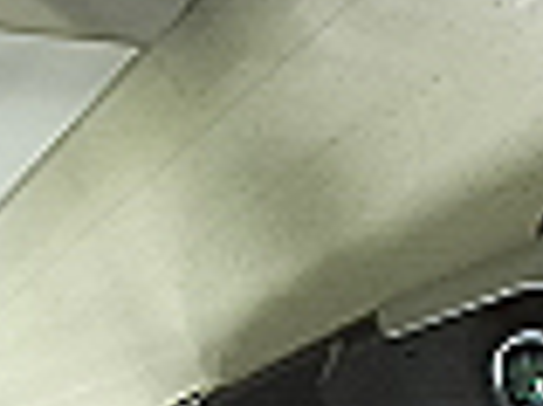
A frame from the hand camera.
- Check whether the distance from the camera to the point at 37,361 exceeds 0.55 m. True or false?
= True
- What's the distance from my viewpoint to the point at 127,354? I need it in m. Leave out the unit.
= 1.083
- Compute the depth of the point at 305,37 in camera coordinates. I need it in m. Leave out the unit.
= 0.766
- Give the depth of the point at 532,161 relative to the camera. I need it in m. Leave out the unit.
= 0.615
